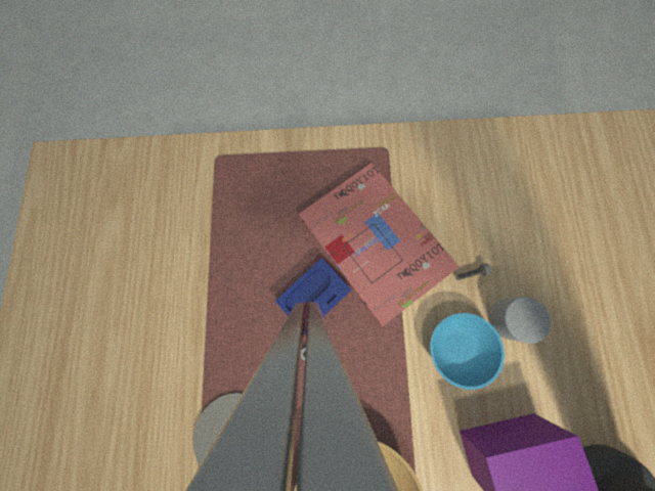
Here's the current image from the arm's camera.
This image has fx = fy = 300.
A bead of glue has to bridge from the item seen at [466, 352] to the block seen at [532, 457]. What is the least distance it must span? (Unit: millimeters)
48
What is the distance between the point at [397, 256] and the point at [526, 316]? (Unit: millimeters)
160
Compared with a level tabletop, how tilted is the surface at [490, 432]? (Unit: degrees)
90
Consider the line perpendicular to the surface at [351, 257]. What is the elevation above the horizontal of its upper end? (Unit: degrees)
90
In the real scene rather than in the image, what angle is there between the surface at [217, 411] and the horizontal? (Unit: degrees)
0
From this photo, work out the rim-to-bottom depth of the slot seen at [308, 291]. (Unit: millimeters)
8
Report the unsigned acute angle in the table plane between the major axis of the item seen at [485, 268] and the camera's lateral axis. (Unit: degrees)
16
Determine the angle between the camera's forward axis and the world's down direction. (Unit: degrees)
12
